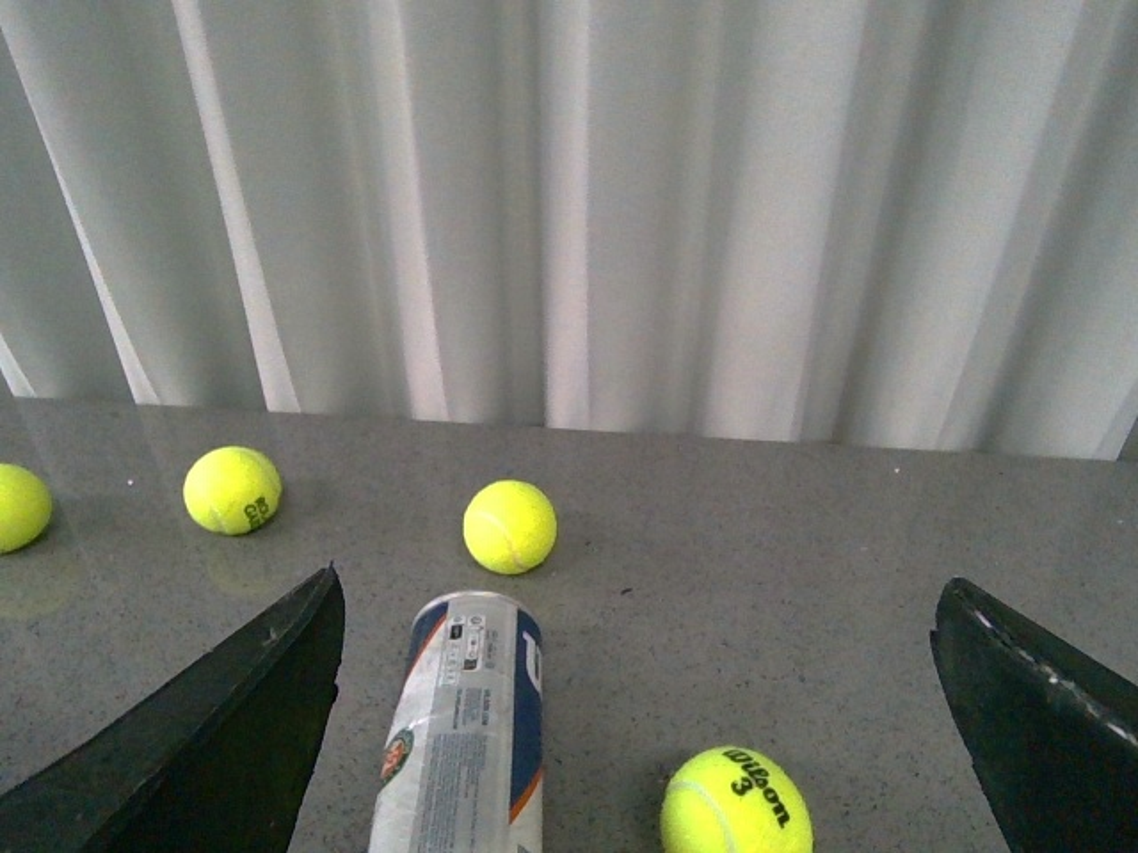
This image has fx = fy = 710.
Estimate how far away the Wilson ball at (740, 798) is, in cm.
31.9
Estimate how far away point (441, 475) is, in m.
0.65
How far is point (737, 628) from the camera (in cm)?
48.2
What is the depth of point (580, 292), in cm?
64.0
